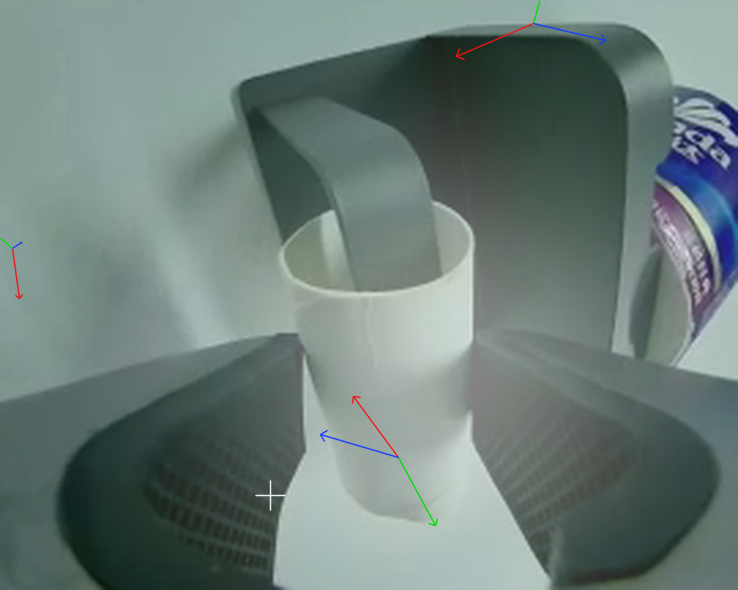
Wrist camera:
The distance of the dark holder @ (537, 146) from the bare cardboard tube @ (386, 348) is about 7 cm.
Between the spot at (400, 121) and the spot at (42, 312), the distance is 16 cm.
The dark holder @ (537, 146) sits 10 cm from the camera.
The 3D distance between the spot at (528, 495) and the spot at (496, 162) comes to 9 cm.
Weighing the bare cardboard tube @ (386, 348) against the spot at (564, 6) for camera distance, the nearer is the bare cardboard tube @ (386, 348).
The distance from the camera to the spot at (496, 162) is 13 cm.
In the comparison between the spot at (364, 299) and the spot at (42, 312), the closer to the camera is the spot at (364, 299).
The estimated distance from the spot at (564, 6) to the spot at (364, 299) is 18 cm.
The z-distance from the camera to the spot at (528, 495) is 9 cm.
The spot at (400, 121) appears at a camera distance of 14 cm.
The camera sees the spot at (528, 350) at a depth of 9 cm.
